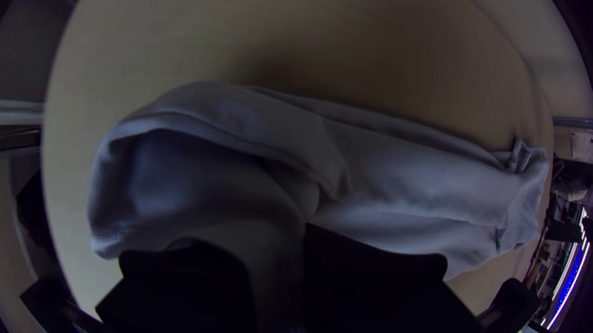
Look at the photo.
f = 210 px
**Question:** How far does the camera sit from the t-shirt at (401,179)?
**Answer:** About 13.4 centimeters.

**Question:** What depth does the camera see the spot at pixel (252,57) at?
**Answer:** 12.3 centimeters or so.

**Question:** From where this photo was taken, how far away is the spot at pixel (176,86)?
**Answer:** It's roughly 11.9 centimeters from the lens.

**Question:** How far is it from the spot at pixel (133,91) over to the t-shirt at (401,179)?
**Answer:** 19.8 centimeters or so.

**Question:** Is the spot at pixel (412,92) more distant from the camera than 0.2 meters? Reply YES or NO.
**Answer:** NO

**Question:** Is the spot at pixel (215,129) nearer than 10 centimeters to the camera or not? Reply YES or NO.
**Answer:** YES

